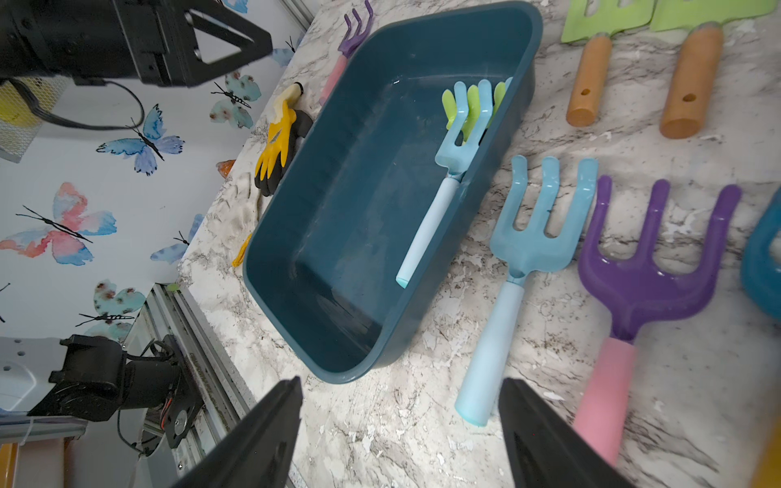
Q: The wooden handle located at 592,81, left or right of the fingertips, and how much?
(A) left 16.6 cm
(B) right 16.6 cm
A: (B) right 16.6 cm
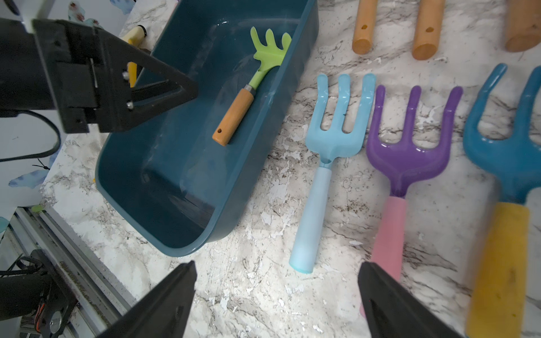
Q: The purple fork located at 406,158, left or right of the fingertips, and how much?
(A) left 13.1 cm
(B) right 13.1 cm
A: (B) right 13.1 cm
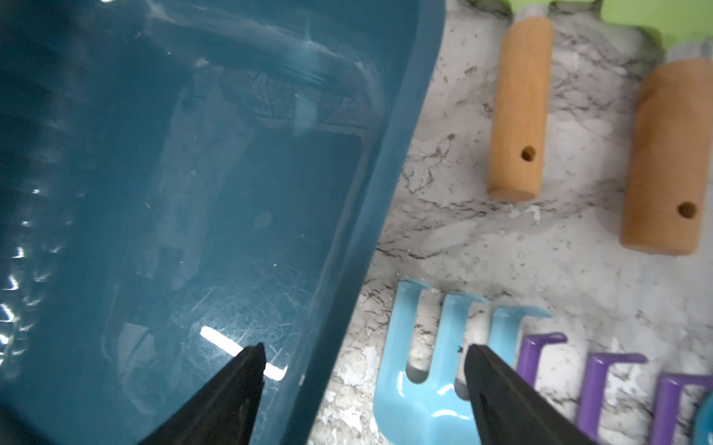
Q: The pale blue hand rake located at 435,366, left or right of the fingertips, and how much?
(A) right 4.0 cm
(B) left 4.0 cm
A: (A) right 4.0 cm
